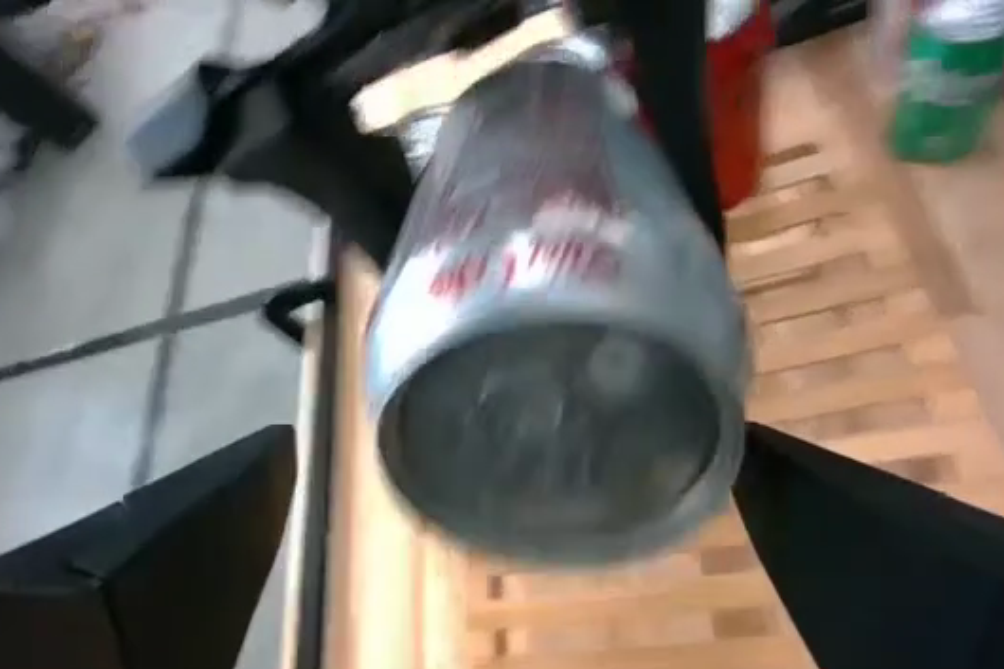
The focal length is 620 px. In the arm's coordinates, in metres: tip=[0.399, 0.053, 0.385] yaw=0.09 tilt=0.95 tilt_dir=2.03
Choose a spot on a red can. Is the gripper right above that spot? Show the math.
Red can: at (741, 31)
Where the gripper would land: (517, 453)
Gap right in the image ~ 0.073 m
Gap up in the image ~ 0.205 m
Image right, in the arm's axes = (cos(yaw), sin(yaw)) = (cos(0.09), sin(0.09)) = (0.996, 0.090)
Image up, in the arm's axes = (-sin(yaw), cos(yaw)) = (-0.090, 0.996)
Move = gap right * image right + gap up * image up = 0.073 * (0.996, 0.090) + 0.205 * (-0.090, 0.996) = (0.054, 0.211) m
Goal = tip + move = (0.399, 0.053) + (0.054, 0.211) = (0.453, 0.264) m
Length of the move = sqrt(0.054**2 + 0.211**2) = 0.218 m
Lined up (within 0.02 m)? 0.218 >= 0.02, so no
